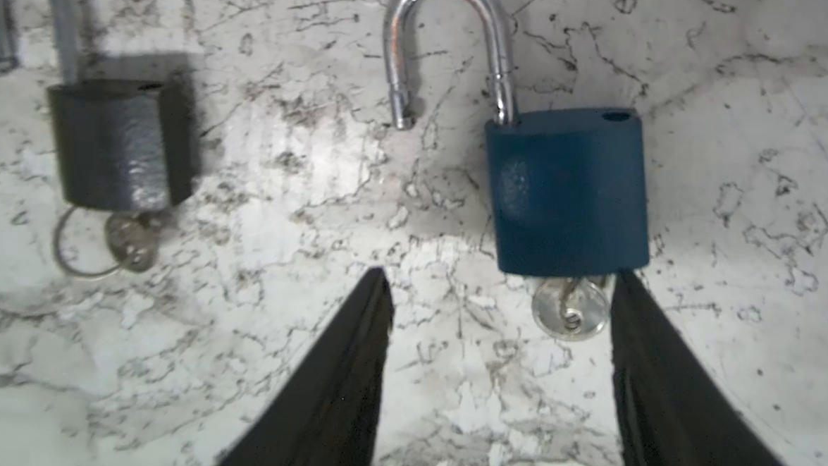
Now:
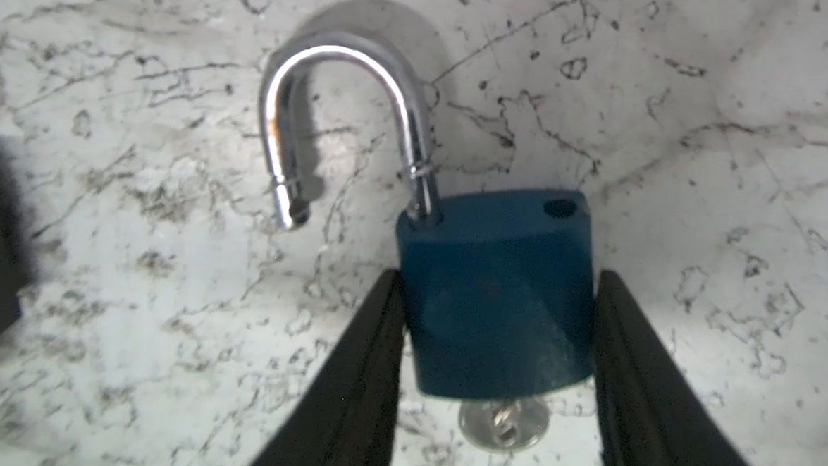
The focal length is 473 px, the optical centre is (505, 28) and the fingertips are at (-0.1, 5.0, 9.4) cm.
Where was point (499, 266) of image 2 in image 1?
[565, 157]
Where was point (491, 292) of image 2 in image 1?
[559, 178]
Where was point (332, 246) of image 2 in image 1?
[427, 152]
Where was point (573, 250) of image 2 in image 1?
[629, 149]
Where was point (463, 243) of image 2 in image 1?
[537, 136]
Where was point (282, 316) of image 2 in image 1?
[384, 212]
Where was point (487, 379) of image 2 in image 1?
[556, 255]
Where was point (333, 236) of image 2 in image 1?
[429, 144]
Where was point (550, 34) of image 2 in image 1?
out of view
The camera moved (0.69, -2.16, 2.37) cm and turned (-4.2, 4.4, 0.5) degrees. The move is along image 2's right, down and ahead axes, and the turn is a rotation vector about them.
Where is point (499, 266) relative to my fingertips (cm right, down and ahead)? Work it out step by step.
In image 1: (565, 157)
Lens distortion: small
Corrected for the turn = (565, 157) rotated by (4.2, -4.4, -0.5) degrees = (529, 119)
Shift in y = 119 - 266 = -147 px
Pixels from centre = 119 - 28 = 91 px
Depth = (focal length * move down - pixels from centre * move ahead) / shift = (473 * (-2.16) - 91 * 2.37) / (-147) = (-1021.68 - 215.67) / (-147) = -1237.35 / (-147) = 8.4 cm
Right of the camera: about -0.1 cm
Down from the camera: about 4.0 cm
Offset = (right, down, depth) - fingertips = (-0.1, 4.0, 8.4) - (-0.1, 5.0, 9.4) = (0.0, -1.0, -1.0) cm
If I closed now, would that point be between the fingertips? maybe
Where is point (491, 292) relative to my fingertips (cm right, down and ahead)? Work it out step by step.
In image 1: (559, 178)
Lens distortion: small
Corrected for the turn = (559, 178) rotated by (4.2, -4.4, -0.5) degrees = (523, 140)
Shift in y = 140 - 292 = -152 px
Pixels from centre = 140 - 28 = 112 px
Depth = (focal length * move down - pixels from centre * move ahead) / shift = (473 * (-2.16) - 112 * 2.37) / (-152) = (-1021.68 - 265.44) / (-152) = -1287.12 / (-152) = 8.5 cm
Right of the camera: about -0.2 cm
Down from the camera: about 4.4 cm
Offset = (right, down, depth) - fingertips = (-0.2, 4.4, 8.5) - (-0.1, 5.0, 9.4) = (-0.1, -0.6, -0.9) cm
If I closed now, would that point be between the fingertips? maybe
